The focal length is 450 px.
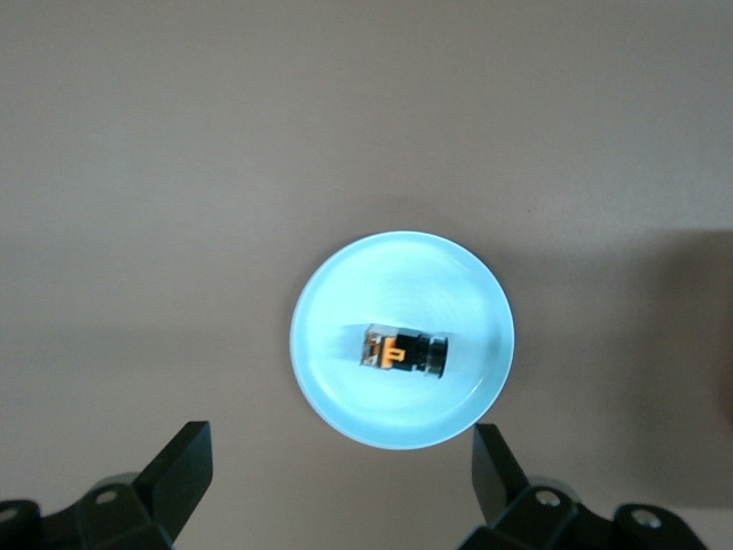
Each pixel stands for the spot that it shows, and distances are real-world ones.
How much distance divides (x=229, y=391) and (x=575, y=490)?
0.329 meters

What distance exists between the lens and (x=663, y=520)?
9.4 cm

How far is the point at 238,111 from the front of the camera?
366 millimetres

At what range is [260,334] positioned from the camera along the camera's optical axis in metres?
0.387

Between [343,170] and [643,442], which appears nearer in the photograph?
[343,170]

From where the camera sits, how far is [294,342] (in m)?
0.370

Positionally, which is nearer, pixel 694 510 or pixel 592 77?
pixel 592 77

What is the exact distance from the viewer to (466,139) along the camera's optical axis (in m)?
0.372

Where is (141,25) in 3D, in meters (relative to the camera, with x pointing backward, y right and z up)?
(-0.357, -0.186, 0.206)

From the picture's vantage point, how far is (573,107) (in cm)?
37.0

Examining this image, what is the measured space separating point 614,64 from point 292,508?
478 millimetres

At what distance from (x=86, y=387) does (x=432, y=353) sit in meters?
0.304

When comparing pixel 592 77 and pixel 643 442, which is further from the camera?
pixel 643 442

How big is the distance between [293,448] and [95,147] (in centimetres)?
30.9

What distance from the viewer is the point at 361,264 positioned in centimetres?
37.5

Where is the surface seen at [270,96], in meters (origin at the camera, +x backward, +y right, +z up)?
(-0.365, -0.082, 0.151)

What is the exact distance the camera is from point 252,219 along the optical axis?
0.376 metres

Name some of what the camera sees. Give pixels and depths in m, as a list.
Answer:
- switch (400, 351): 0.351 m
- plate (344, 395): 0.388 m
